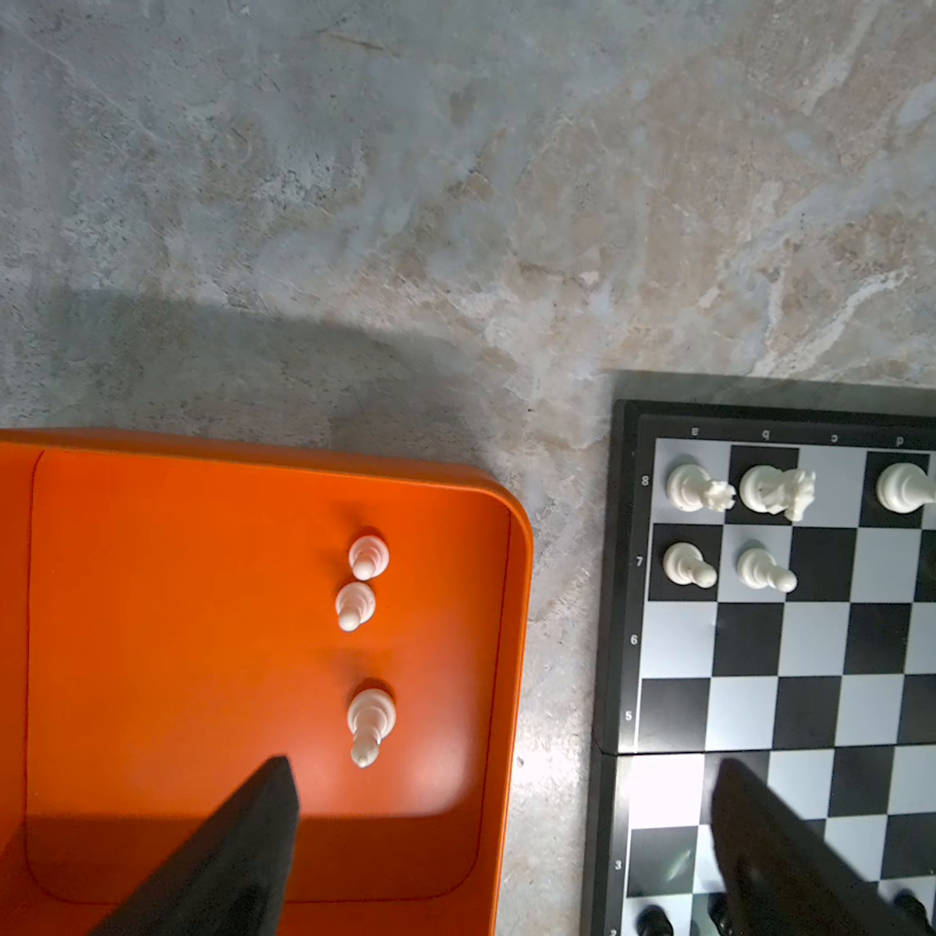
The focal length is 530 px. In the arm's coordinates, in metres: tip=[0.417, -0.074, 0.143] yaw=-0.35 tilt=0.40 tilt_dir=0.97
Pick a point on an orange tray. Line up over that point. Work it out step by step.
Orange tray: at (120, 648)
Spot straight below the gripper: (464, 582)
Gap right in the image ≈ -0.136 m
Gap up in the image ≈ -0.020 m
Image right, in the arm's axes = (cos(yaw), sin(yaw)) = (cos(-0.35), sin(-0.35)) = (0.939, -0.343)
Image up, in the arm's axes = (-sin(yaw), cos(yaw)) = (0.343, 0.939)
Move = gap right · image right + gap up · image up = -0.136 · (0.939, -0.343) + (-0.020) · (0.343, 0.939) = (-0.135, 0.028) m
Target = tip + move = (0.417, -0.074) + (-0.135, 0.028) = (0.282, -0.046) m
Distance to move = √((-0.135)² + 0.028²) = 0.138 m
Lined up before moving (within 0.02 m)? 0.138 ≥ 0.02, so no
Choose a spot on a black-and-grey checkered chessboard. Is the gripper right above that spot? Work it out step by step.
Black-and-grey checkered chessboard: at (927, 710)
Spot straight below the gripper: (464, 582)
Gap right in the image ≈ 0.216 m
Gap up in the image ≈ -0.062 m
Image right, in the arm's axes = (cos(yaw), sin(yaw)) = (cos(-0.35), sin(-0.35)) = (0.939, -0.343)
Image up, in the arm's axes = (-sin(yaw), cos(yaw)) = (0.343, 0.939)
Move = gap right · image right + gap up · image up = 0.216 · (0.939, -0.343) + (-0.062) · (0.343, 0.939) = (0.182, -0.132) m
Target = tip + move = (0.417, -0.074) + (0.182, -0.132) = (0.599, -0.206) m
Distance to move = √(0.182² + (-0.132)²) = 0.225 m
Lined up (within 0.02 m)? 0.225 ≥ 0.02, so no
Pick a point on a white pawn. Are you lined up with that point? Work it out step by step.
White pawn: at (760, 573)
Spot straight below the gripper: (464, 582)
Gap right in the image ≈ 0.120 m
Gap up in the image ≈ 0.006 m
Image right, in the arm's axes = (cos(yaw), sin(yaw)) = (cos(-0.35), sin(-0.35)) = (0.939, -0.343)
Image up, in the arm's axes = (-sin(yaw), cos(yaw)) = (0.343, 0.939)
Move = gap right · image right + gap up · image up = 0.120 · (0.939, -0.343) + 0.006 · (0.343, 0.939) = (0.115, -0.036) m
Target = tip + move = (0.417, -0.074) + (0.115, -0.036) = (0.532, -0.110) m
Distance to move = √(0.115² + (-0.036)²) = 0.121 m
Lined up (within 0.02 m)? 0.121 ≥ 0.02, so no
